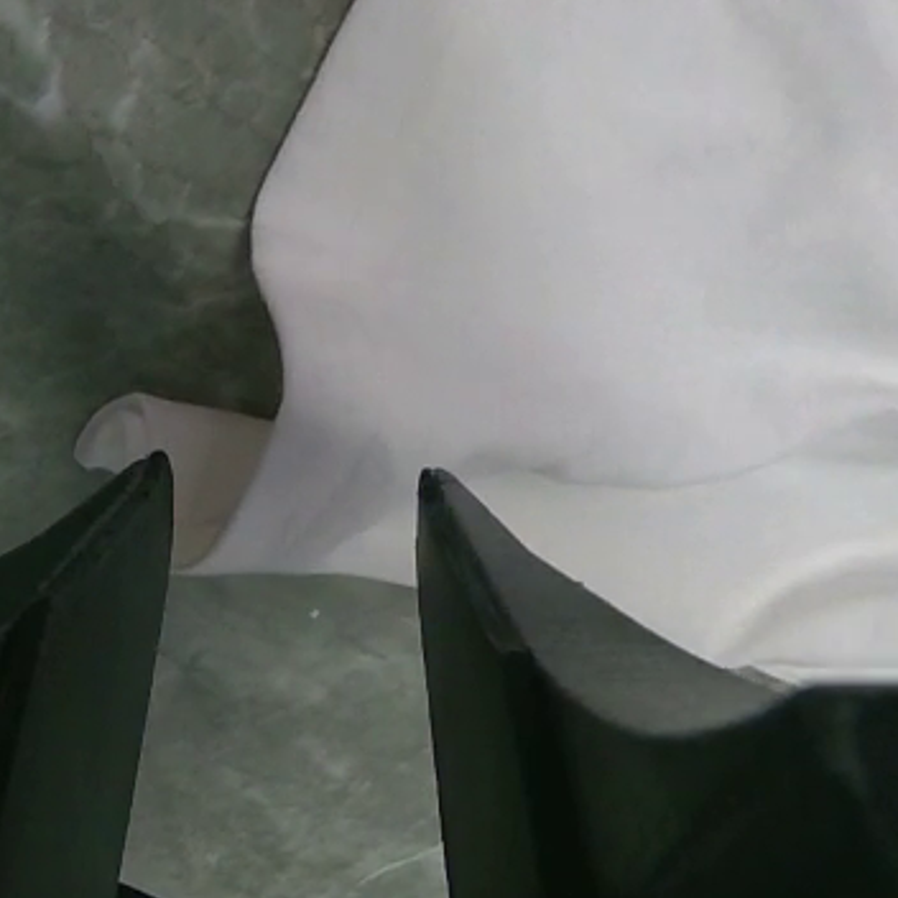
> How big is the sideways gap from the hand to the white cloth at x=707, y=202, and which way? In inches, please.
3.4 to the right
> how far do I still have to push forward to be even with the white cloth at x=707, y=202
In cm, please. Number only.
8.7
